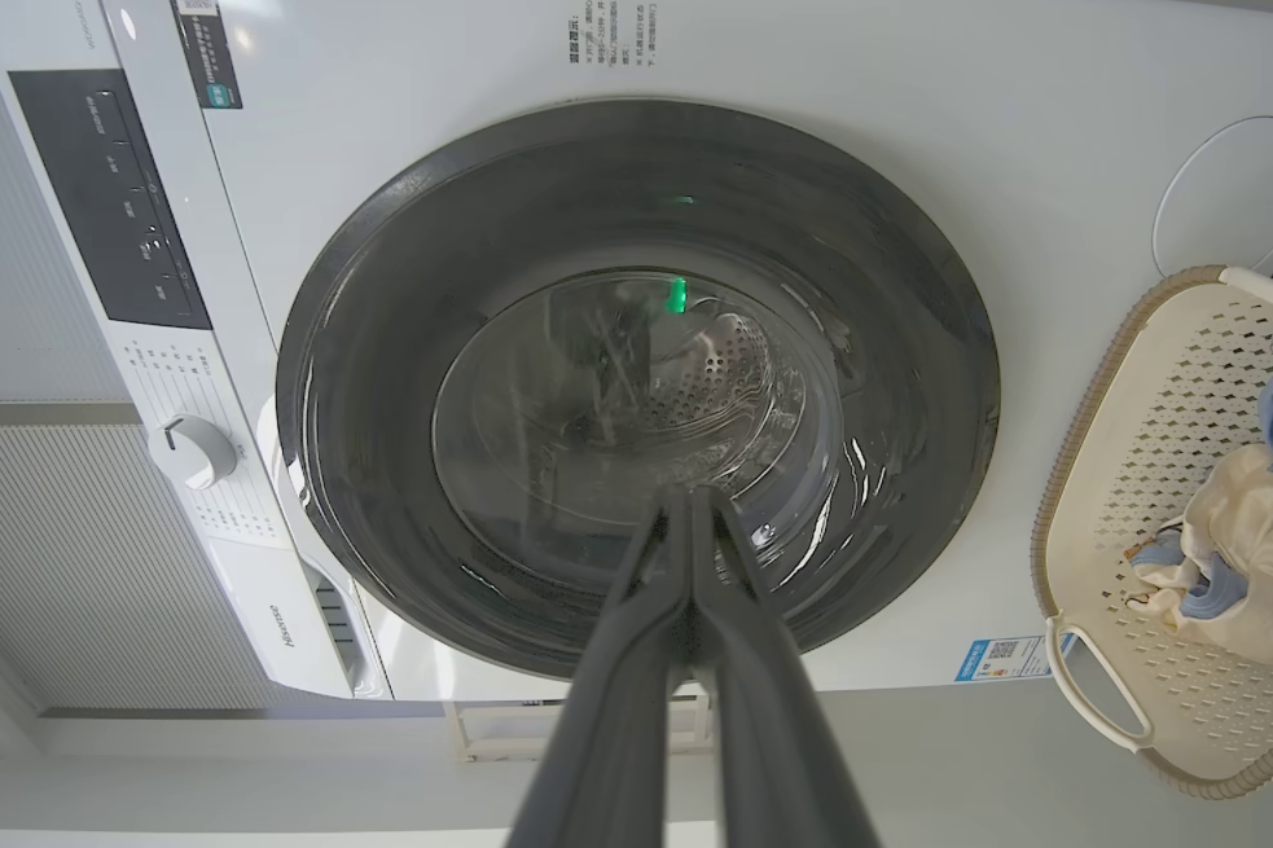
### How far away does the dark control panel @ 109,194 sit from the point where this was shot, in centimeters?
Roughly 36.4cm from the viewpoint.

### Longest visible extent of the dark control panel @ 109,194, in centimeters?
14.8cm.

